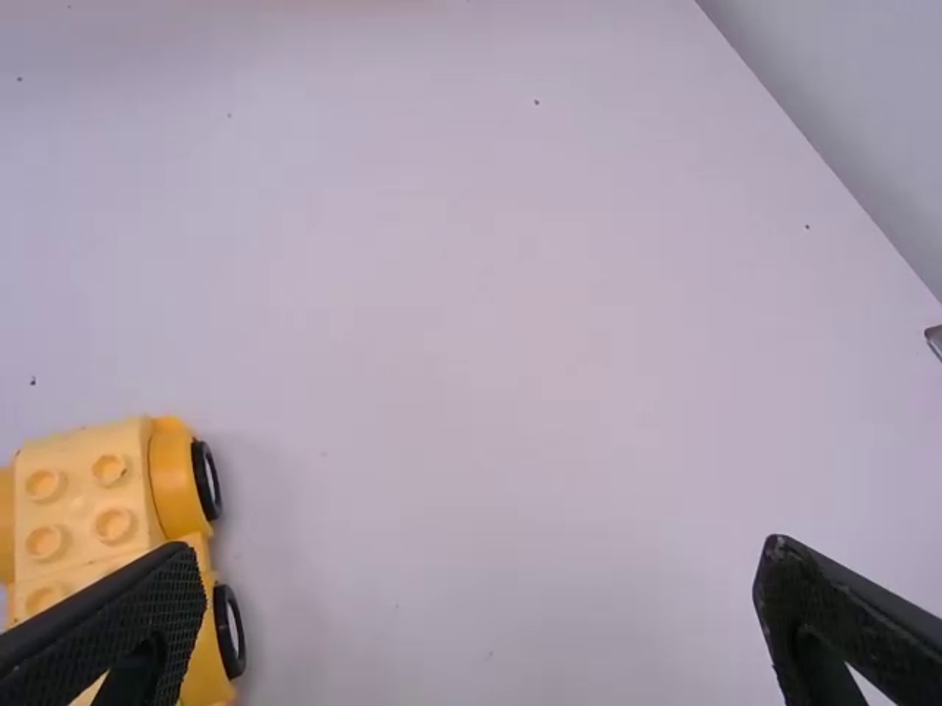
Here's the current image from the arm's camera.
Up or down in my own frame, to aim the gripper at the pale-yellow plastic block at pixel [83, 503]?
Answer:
Down
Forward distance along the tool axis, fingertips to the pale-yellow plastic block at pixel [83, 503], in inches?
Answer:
2.1 in
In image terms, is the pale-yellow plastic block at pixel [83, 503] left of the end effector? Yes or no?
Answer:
Yes
